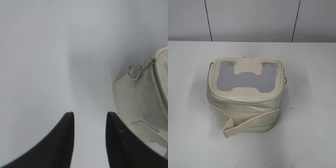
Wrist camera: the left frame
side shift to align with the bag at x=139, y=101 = 8.1 cm to the right.
